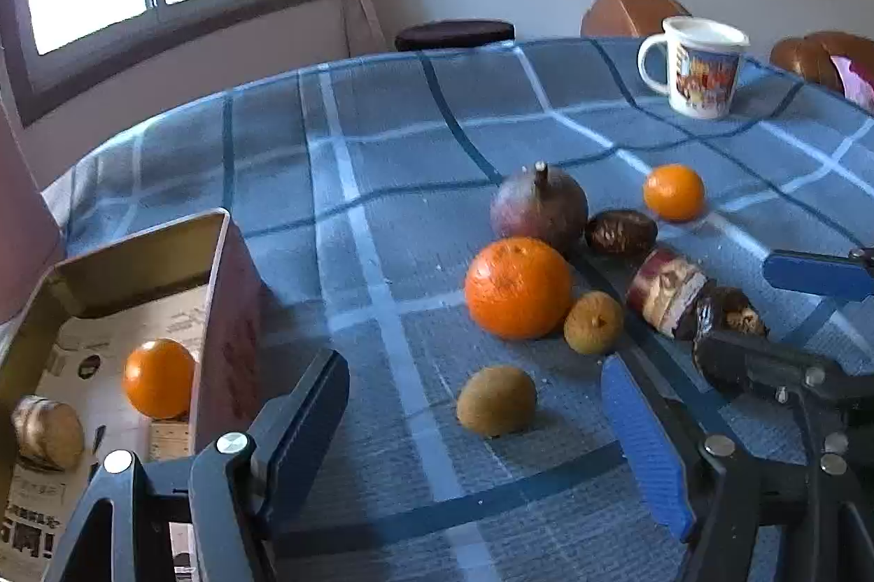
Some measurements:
To bring the camera into contact with one of the small round brown fruit at pixel (497, 403) or the printed mug, which needs less travel?
Answer: the small round brown fruit
Someone sees this photo reflected in a mirror. Which half, left or right, should they look at to find the printed mug?
Answer: left
If a spotlight sweeping sideways lit the small round brown fruit at pixel (497, 403) first and then the printed mug, which way was it moving, right or left?
Answer: right
Towing the small tan fruit at pixel (594, 321) and the printed mug away from the lens together, is the small tan fruit at pixel (594, 321) the trailing one?
Answer: yes
Turn the image a quarter turn anticlockwise: which of the small round brown fruit at pixel (497, 403) or the printed mug is then nearer the right-hand edge?
Answer: the small round brown fruit
